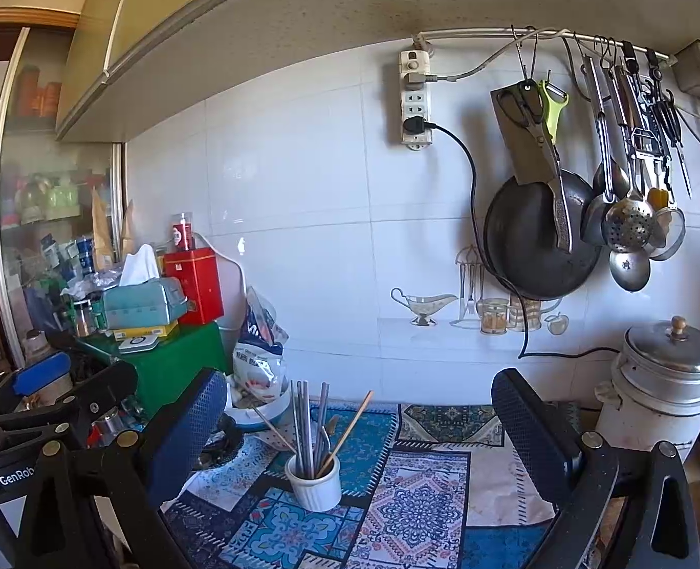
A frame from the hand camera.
i need the depth for the patterned mat seen at x=407, y=503
46.0 centimeters

Give me the range from the camera to the chopsticks seen at x=305, y=429.
51.7 centimeters

How far away does the spot at pixel x=611, y=302 sit from the point where this was shot?
48.0 centimeters

The spot at pixel x=304, y=173 or the spot at pixel x=215, y=502: which one is farther away from the camera?
the spot at pixel x=304, y=173

I'd like to know which is nearer the camera: the spot at pixel x=558, y=402 or the spot at pixel x=109, y=284.
the spot at pixel x=558, y=402

How much extra distance from the camera does the spot at pixel x=353, y=161 have compared with the spot at pixel x=474, y=520?
21.5 centimeters

